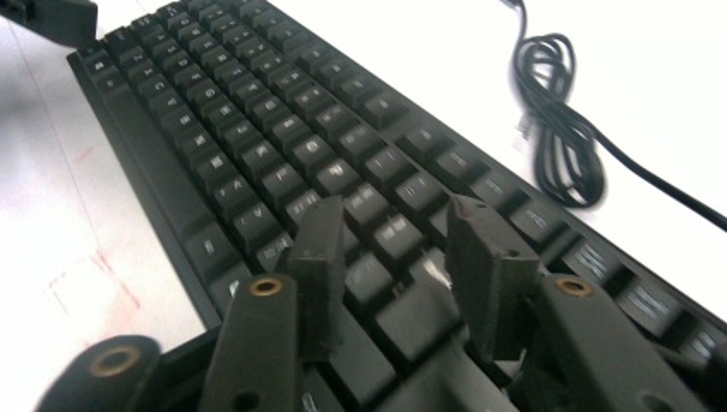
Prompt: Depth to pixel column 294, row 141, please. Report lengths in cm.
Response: ~17 centimetres

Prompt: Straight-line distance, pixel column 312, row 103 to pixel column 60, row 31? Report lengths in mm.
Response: ~108 millimetres

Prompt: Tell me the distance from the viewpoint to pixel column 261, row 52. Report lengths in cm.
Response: ~21 centimetres

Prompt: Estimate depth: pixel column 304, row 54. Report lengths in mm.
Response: ~205 millimetres

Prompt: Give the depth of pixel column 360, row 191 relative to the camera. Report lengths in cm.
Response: ~15 centimetres

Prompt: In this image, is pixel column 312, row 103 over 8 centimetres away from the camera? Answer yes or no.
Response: yes

